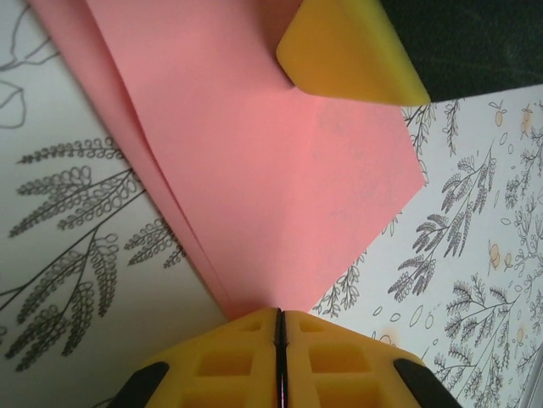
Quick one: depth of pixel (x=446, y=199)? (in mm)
It's 151 millimeters away.
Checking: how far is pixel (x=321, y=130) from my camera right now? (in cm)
I'd say 10.5 centimeters.
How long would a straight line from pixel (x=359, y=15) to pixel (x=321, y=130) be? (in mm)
45 millimeters or so.
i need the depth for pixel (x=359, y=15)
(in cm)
6.2 centimeters, roughly.
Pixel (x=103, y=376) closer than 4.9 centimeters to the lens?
no
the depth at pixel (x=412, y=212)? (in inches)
The depth is 5.3 inches.
